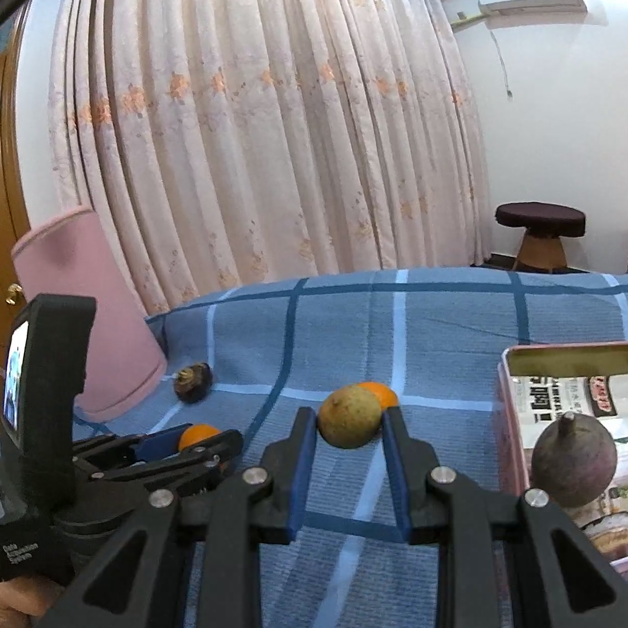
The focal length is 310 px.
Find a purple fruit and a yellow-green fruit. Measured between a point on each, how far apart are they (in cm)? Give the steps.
Purple fruit: at (574, 460), depth ≈ 10.9 cm
Yellow-green fruit: at (351, 411), depth ≈ 11.4 cm
Difference across the image ≈ 11.0 cm
Depth difference = 11.4 - 10.9 = 0.5 cm
Straight-line distance = √(difference across the image² + depth difference²) = √(11.0² + 0.5²) = 11.0 cm
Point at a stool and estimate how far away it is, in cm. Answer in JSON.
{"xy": [546, 223], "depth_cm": 145.7}
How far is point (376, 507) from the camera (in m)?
0.160
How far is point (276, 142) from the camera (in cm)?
96.8
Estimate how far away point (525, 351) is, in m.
0.184
